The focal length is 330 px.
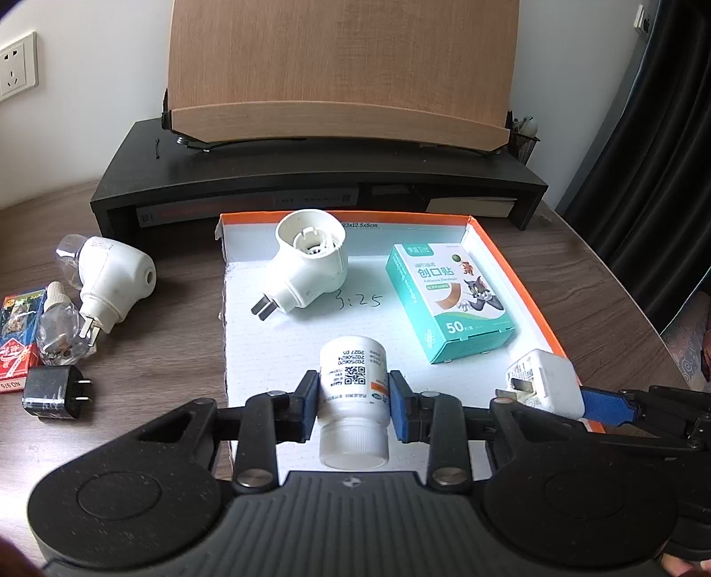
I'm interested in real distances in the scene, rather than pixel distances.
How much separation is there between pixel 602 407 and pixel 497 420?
0.374 feet

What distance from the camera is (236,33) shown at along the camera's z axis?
20.2 centimetres

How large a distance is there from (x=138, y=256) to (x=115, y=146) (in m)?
0.266

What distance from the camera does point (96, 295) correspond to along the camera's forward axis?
0.176 meters

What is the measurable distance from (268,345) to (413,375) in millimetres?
102

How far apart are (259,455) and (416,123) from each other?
33.0 centimetres

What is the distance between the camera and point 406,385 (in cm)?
12.7

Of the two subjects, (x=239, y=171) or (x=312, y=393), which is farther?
(x=239, y=171)

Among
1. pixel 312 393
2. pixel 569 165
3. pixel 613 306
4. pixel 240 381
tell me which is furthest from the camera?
pixel 569 165

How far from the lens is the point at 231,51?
211mm

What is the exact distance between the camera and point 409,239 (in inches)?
11.32

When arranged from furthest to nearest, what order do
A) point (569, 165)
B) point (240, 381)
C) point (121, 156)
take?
point (569, 165), point (121, 156), point (240, 381)

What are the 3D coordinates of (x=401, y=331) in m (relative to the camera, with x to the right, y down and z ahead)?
(0.036, 0.022, 0.248)

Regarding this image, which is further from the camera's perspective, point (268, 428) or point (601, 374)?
point (601, 374)

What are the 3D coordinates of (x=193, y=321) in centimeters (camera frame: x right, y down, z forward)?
(-11.8, 1.4, 22.4)

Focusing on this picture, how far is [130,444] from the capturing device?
0.203 ft

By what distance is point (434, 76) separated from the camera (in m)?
0.286

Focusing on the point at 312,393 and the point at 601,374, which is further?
the point at 601,374

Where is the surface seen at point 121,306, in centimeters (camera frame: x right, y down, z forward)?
(-16.2, 0.2, 19.1)

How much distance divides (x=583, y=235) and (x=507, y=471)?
900mm

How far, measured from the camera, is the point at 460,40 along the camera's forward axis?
10.47 inches

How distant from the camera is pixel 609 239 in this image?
61.6cm

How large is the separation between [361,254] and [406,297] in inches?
2.44
